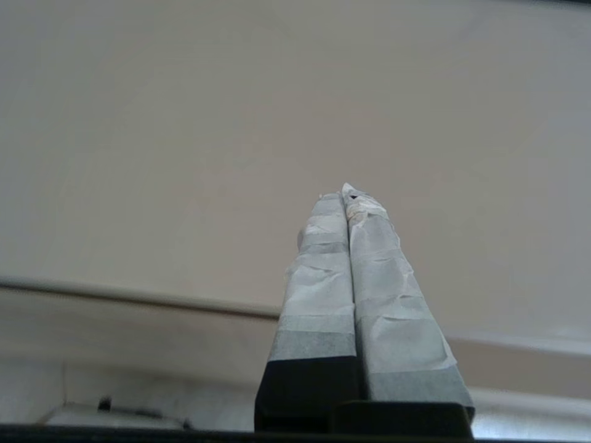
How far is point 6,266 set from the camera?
0.726 feet

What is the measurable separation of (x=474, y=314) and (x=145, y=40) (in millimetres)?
282

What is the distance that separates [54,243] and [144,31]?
165mm

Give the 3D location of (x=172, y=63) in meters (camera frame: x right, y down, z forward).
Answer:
(-0.085, -0.109, 0.277)

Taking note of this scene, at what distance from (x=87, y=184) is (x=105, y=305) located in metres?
0.074

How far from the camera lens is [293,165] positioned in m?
0.244

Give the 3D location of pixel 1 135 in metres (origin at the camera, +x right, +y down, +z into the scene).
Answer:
(-0.184, -0.054, 0.255)

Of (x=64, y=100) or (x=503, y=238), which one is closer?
(x=503, y=238)

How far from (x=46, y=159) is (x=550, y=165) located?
315 mm

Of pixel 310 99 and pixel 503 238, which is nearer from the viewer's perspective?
pixel 503 238

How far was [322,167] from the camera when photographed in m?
0.242

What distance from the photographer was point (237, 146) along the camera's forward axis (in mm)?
251

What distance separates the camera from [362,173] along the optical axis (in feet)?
0.789

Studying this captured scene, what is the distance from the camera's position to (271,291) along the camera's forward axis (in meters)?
0.214

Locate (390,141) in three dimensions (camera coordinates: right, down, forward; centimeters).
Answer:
(6.1, -5.1, 25.0)

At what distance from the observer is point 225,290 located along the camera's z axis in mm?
215

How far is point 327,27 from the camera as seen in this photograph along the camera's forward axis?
0.291 meters

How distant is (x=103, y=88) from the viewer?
0.884 feet

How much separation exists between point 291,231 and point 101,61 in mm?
183

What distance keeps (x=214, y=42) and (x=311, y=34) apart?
0.230 feet

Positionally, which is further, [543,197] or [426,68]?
[426,68]
